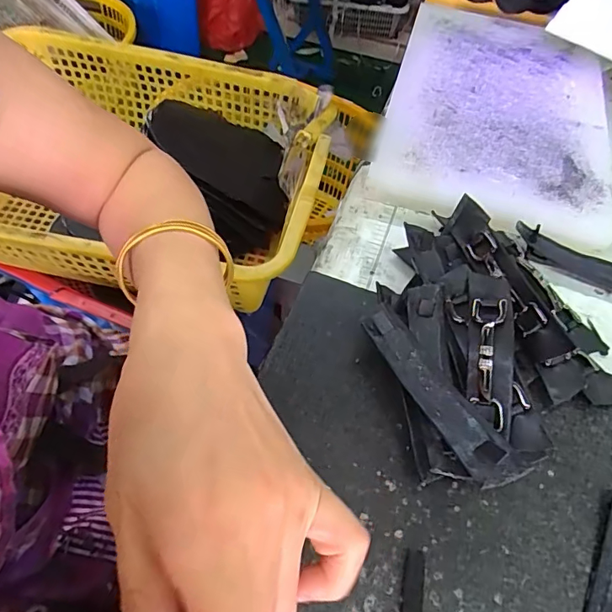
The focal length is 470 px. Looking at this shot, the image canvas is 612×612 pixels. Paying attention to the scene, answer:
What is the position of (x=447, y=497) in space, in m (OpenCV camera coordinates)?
(0.075, 0.100, 0.247)

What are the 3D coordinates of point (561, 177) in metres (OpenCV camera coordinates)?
(0.211, -0.106, 0.380)

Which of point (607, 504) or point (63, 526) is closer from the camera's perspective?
point (607, 504)

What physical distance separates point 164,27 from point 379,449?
182.4cm

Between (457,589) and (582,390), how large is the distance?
13.4cm

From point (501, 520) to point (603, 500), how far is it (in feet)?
0.192

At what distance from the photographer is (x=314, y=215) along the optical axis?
3.200ft

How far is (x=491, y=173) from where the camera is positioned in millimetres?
377

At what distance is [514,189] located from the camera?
36.9 cm

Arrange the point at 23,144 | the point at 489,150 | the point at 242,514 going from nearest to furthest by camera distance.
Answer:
the point at 242,514 → the point at 23,144 → the point at 489,150

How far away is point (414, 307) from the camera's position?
28.8 cm

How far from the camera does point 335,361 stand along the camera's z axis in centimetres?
28.5

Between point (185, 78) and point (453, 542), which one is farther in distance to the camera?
point (185, 78)

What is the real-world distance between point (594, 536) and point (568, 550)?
0.017 m

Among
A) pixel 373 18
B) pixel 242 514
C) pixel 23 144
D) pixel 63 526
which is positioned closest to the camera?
pixel 242 514

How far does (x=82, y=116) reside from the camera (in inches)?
9.87

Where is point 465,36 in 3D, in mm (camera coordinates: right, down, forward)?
(172, -290, 496)

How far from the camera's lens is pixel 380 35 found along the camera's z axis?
1.814 metres

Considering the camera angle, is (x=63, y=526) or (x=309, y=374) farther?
(x=63, y=526)

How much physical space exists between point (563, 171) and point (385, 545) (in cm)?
32.7

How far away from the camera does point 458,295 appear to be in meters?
0.292

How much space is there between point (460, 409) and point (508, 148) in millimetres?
261

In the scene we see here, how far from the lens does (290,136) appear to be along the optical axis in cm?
56.7
